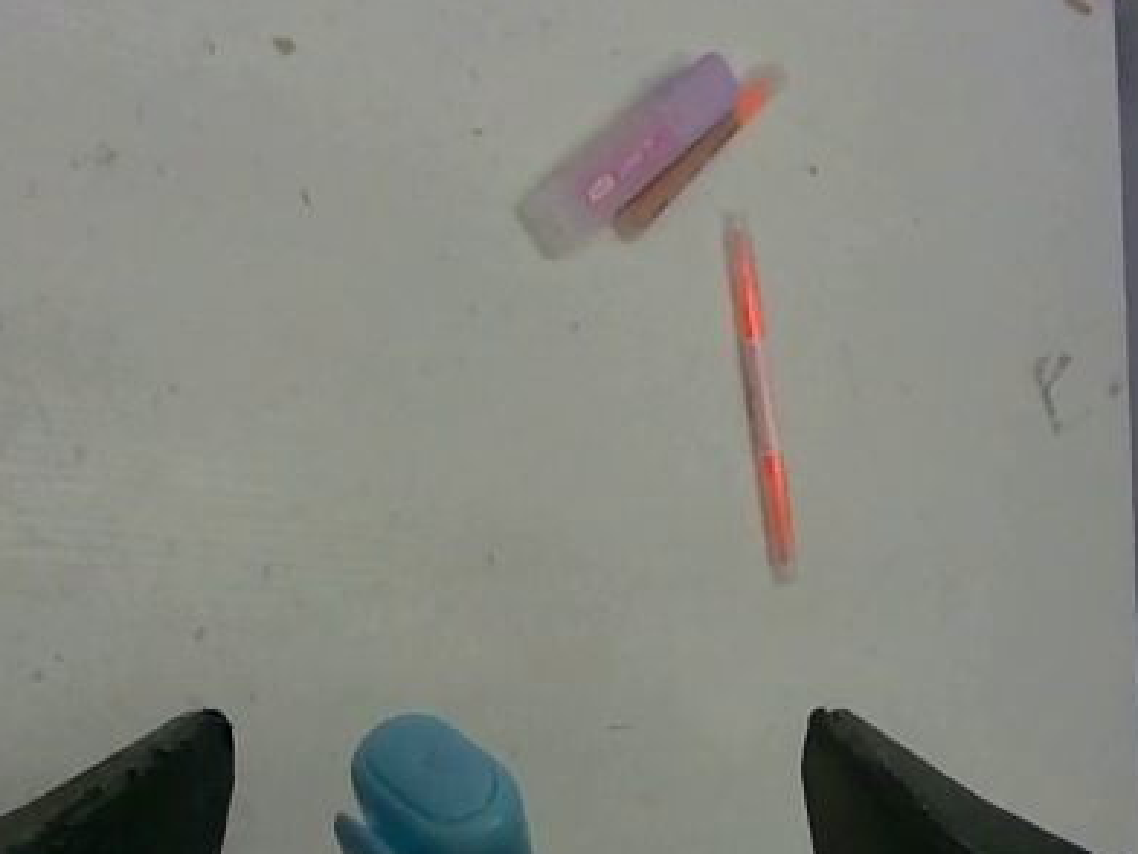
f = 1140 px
width of the stubby lilac marker near 695,100? [cm]
2.6

What distance separates the stubby lilac marker near 695,100 from the camera? [cm]
43.5

Find the depth of the orange pen near 744,294. [cm]
46.6

